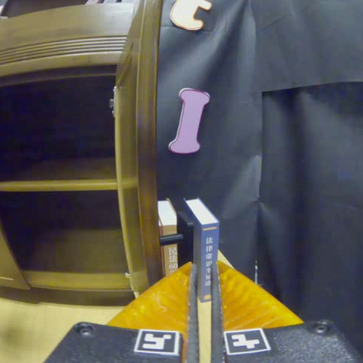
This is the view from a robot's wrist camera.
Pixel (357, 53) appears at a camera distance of 16.2 inches.
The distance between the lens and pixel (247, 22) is 35.9 inches.
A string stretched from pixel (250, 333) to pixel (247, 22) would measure 51.8 inches.
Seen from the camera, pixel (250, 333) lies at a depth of 2.5 inches.
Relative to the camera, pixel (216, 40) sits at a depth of 36.4 inches.
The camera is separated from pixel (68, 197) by 29.1 inches.
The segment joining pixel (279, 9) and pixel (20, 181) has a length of 43.5 inches.
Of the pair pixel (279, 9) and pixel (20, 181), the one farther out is pixel (279, 9).
